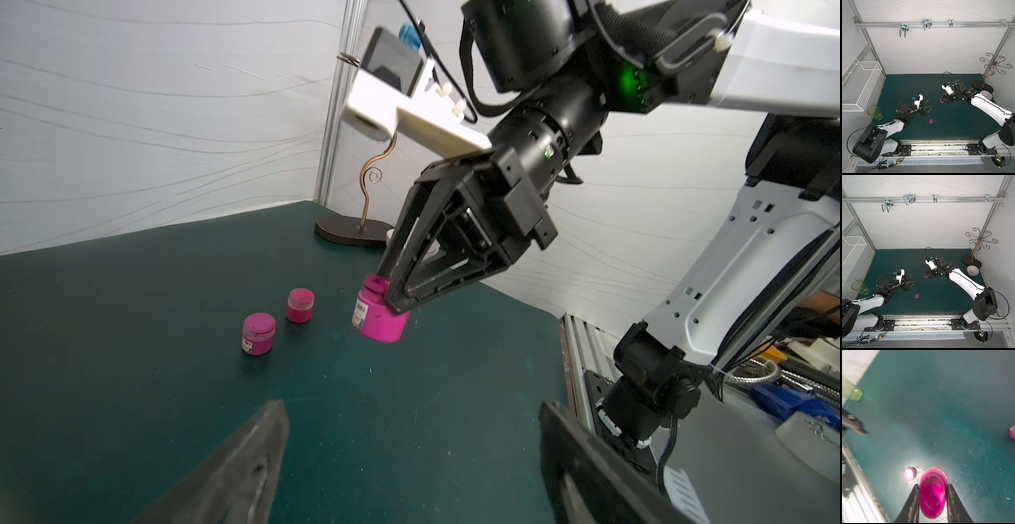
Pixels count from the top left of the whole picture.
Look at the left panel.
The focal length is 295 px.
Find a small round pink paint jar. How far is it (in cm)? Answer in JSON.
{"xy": [380, 322], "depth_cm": 18.3}
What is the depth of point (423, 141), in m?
0.178
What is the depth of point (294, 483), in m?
0.247
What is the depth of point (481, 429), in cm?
35.3
